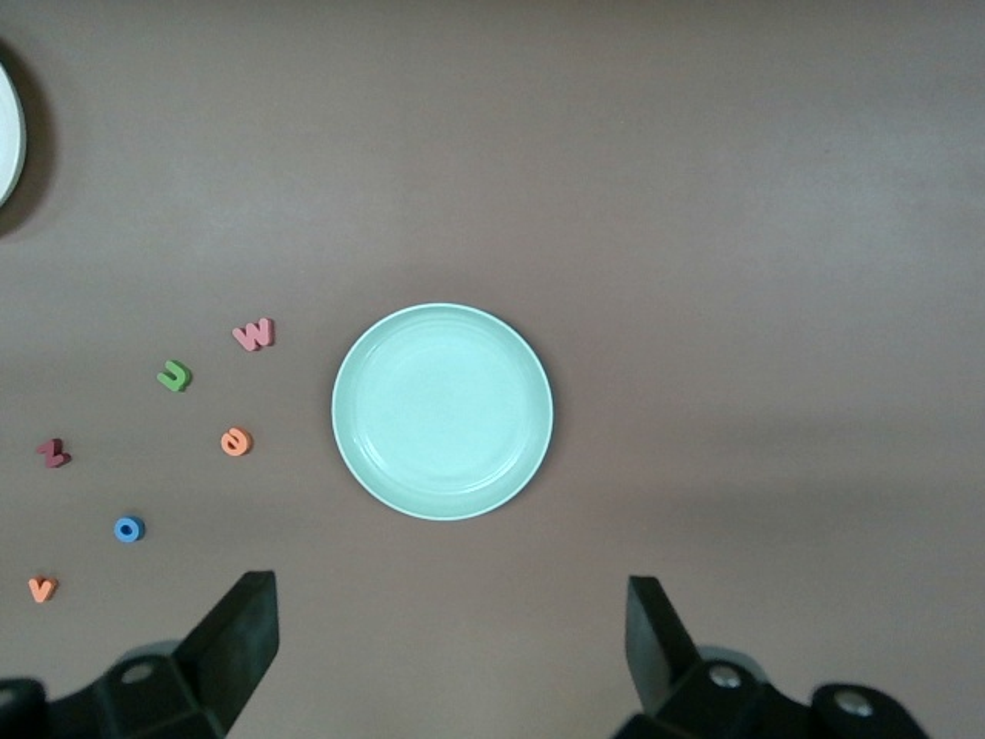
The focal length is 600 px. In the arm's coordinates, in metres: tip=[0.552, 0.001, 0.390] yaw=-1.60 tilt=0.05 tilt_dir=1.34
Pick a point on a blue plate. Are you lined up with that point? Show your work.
Blue plate: at (442, 408)
Where the gripper would land: (500, 392)
Error right in the image ≈ -0.054 m
Error up in the image ≈ -0.016 m
Image right, in the arm's axes = (cos(yaw), sin(yaw)) = (cos(-1.60), sin(-1.60)) = (-0.029, -1.000)
Image up, in the arm's axes = (-sin(yaw), cos(yaw)) = (1.000, -0.029)
Move = error right × image right + error up × image up = -0.054 × (-0.029, -1.000) + (-0.016) × (1.000, -0.029) = (-0.014, 0.054) m
New position = tip + move = (0.552, 0.001) + (-0.014, 0.054) = (0.538, 0.055) m
Distance to move = √((-0.014)² + 0.054²) = 0.056 m
Lined up (within 0.02 m)? 0.056 ≥ 0.02, so no
